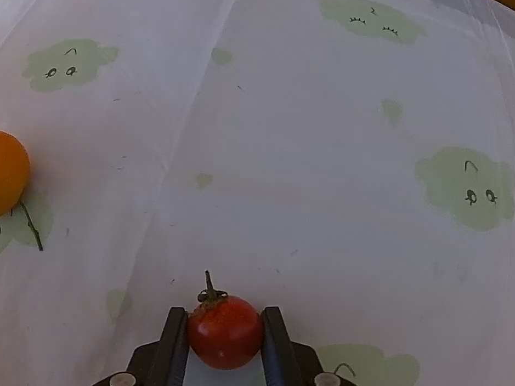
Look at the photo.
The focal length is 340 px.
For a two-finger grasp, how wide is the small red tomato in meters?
0.025
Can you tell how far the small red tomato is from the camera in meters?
0.101
